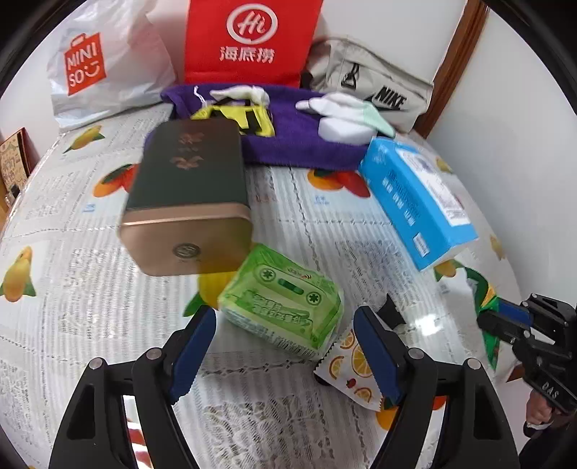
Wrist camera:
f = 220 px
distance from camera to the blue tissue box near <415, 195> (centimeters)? about 18.8cm
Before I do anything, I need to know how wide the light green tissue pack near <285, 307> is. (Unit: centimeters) about 7.4cm
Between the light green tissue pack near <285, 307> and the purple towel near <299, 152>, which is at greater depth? the purple towel
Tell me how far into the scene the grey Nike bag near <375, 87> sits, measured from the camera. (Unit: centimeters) about 34.7cm
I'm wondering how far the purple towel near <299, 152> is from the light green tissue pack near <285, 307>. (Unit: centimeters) about 16.9cm
